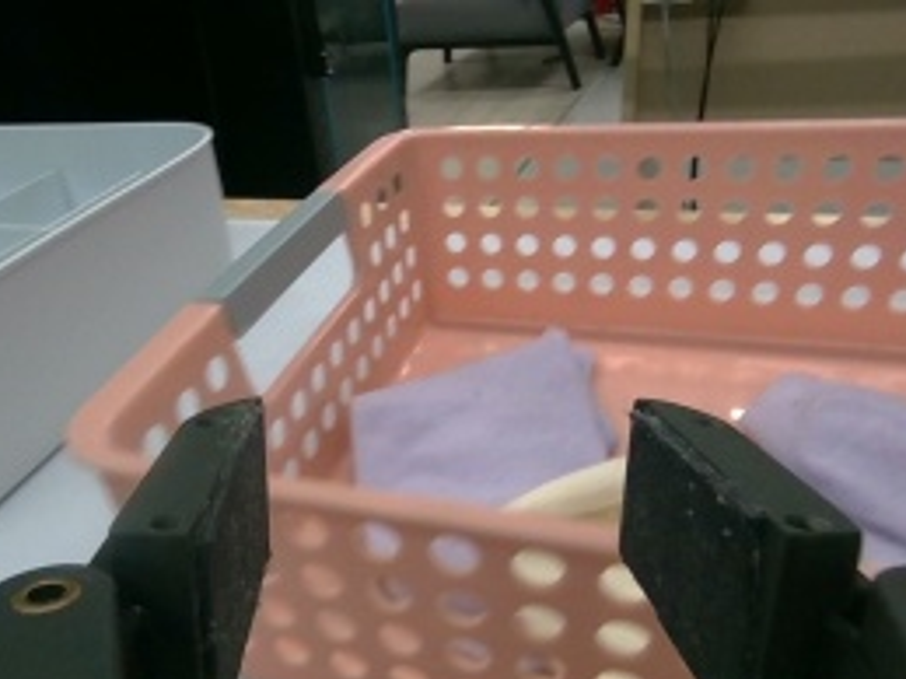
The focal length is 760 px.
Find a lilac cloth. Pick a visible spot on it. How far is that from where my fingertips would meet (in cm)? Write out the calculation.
Where the fingertips would meet: at (446, 464), depth ≈ 11.2 cm
Lilac cloth: at (473, 432), depth ≈ 25.2 cm
Ahead = object depth − fingertip depth = 25.2 − 11.2 = 14.0 cm
Right of the fingertips ≈ 2.0 cm
Down from the fingertips ≈ -0.2 cm
Distance = √(ahead² + right² + down²) = √(14.0² + 2.0² + (-0.2)²) = 14.1 cm
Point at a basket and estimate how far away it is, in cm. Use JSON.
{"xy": [890, 253], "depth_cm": 26.1}
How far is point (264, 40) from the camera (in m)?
1.376
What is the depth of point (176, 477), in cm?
8.0
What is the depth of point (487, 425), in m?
0.254
